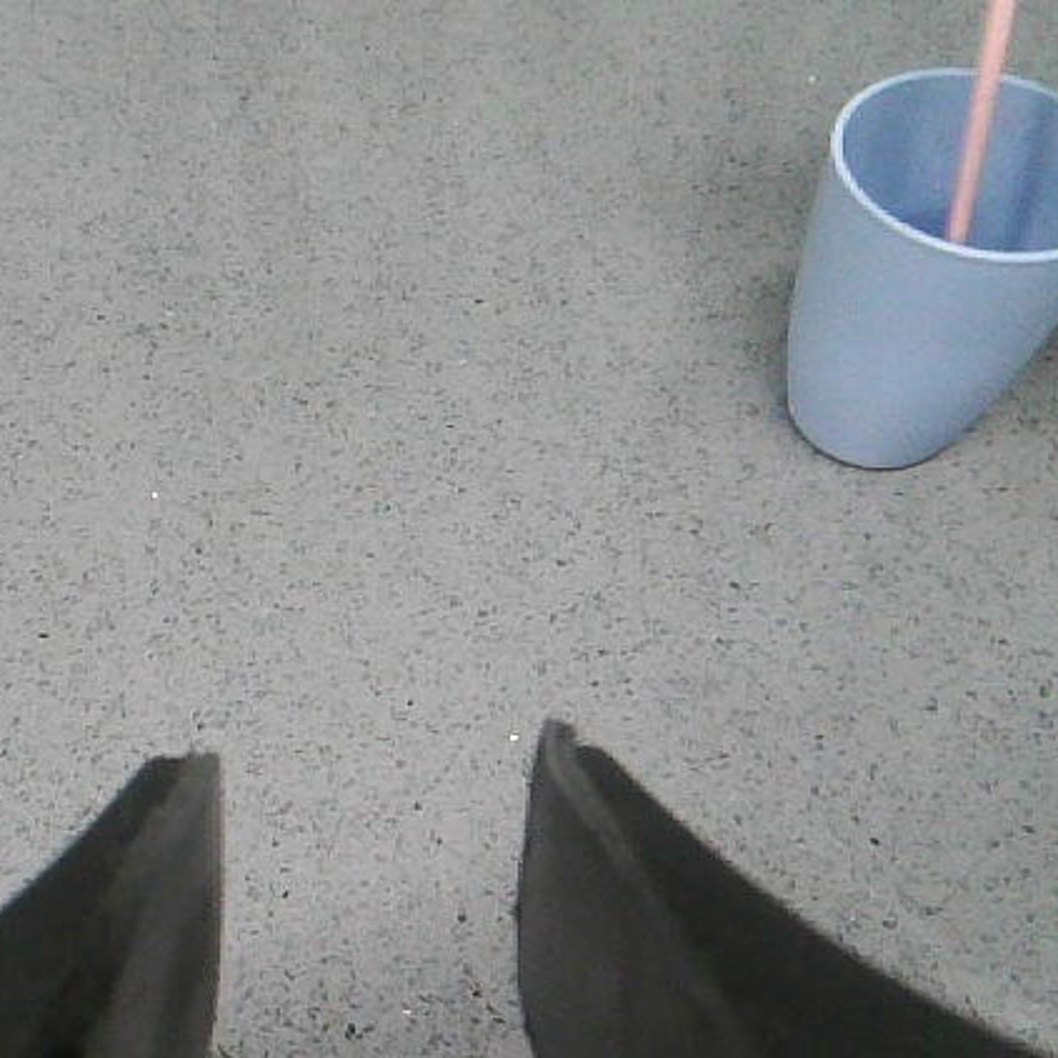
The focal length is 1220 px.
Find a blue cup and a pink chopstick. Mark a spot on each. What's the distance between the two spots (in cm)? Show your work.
Blue cup: pixel (916, 326), depth ≈ 33.7 cm
Pink chopstick: pixel (971, 186), depth ≈ 35.8 cm
Gap in the image plane ≈ 5.1 cm
Depth gap = 35.8 - 33.7 = 2.1 cm
Distance = sqrt(gap in the image plane^2 + depth gap^2) = sqrt(5.1^2 + 2.1^2) = 5.5 cm
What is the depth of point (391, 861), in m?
0.339
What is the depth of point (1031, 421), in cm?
41.4
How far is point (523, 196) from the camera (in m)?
0.488
